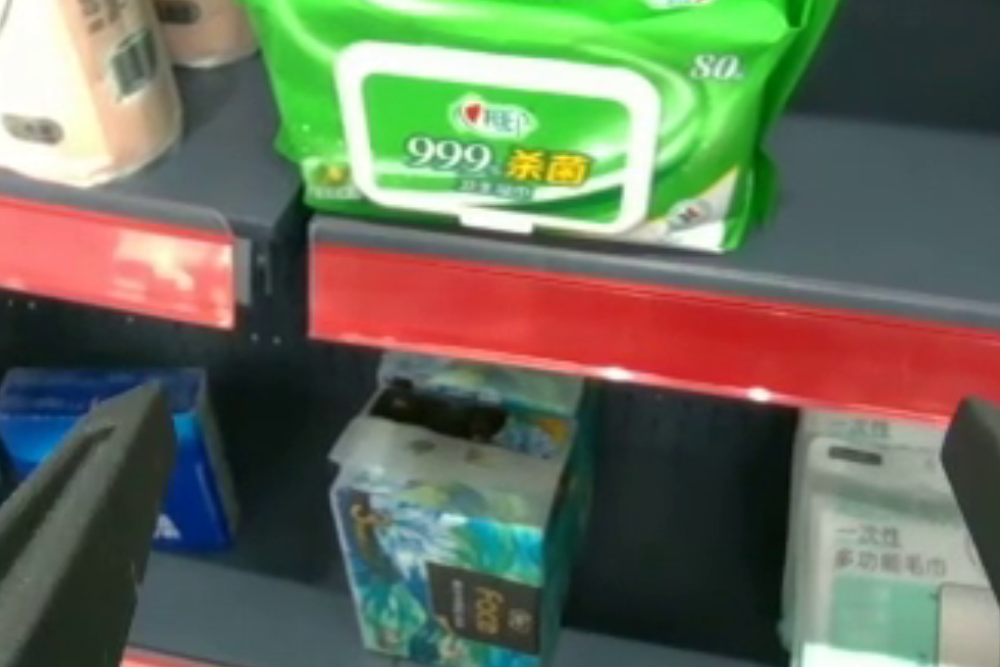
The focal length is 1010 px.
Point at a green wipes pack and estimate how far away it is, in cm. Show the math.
Location: (536, 78)
Edge pixels: (267, 63), (786, 95)
Size in the image = √((786 - 267)² + (95 - 63)²) = 520 px
Physical size ≈ 18.6 cm
Depth = focal length × physical size / size in the image = 1010 × 18.6 / 520 = 36.1 cm
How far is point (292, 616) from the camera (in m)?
0.729
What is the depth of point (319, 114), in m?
0.378
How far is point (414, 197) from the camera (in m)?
0.395
